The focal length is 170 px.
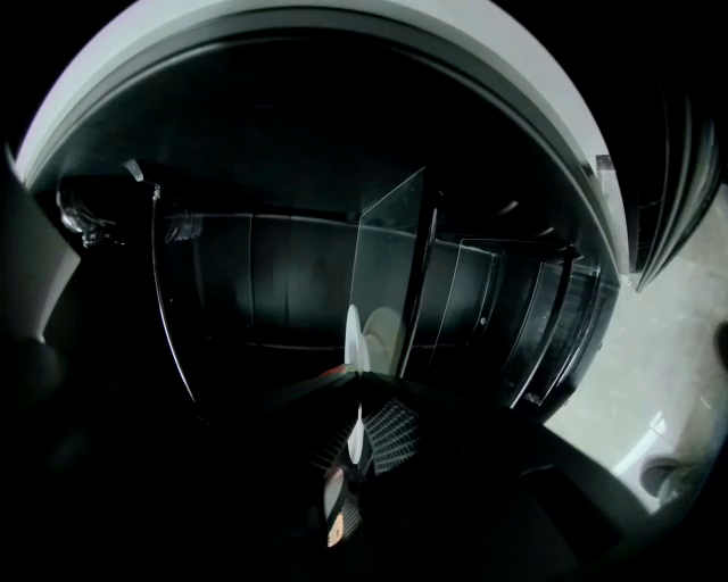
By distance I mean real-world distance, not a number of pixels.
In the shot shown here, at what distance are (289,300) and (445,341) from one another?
1.371ft

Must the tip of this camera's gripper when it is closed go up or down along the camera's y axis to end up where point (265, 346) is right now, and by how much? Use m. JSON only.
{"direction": "down", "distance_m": 0.074}

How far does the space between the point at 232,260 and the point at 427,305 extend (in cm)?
43.6

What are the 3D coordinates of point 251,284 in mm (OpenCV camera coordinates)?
(-221, -10, 307)

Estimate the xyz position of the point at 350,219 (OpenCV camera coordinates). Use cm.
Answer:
(-2.2, -12.6, 29.7)

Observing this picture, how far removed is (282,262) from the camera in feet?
1.013

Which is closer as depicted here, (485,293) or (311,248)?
(311,248)

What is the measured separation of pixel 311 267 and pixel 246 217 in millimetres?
158

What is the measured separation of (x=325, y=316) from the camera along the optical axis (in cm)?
35.5

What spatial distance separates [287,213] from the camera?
11.12 inches

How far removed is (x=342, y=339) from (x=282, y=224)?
27.0 cm

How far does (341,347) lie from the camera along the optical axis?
38.2 centimetres

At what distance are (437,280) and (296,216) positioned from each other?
0.334m

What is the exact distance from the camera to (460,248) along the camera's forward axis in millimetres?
381

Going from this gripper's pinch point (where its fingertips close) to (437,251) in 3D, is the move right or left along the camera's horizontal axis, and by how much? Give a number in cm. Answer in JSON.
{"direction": "right", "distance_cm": 17.5}

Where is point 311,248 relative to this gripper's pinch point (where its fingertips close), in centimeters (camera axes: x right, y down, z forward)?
(-9.2, -13.2, 20.7)

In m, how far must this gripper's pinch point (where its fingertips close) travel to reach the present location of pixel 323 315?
0.259

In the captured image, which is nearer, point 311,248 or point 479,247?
point 311,248

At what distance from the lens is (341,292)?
1.144 ft

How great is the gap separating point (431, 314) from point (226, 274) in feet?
1.540

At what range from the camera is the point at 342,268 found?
13.22 inches

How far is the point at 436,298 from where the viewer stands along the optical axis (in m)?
0.402

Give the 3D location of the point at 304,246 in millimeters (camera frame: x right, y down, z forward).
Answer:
(-111, -82, 309)

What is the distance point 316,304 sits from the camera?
0.345 m

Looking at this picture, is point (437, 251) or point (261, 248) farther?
point (437, 251)
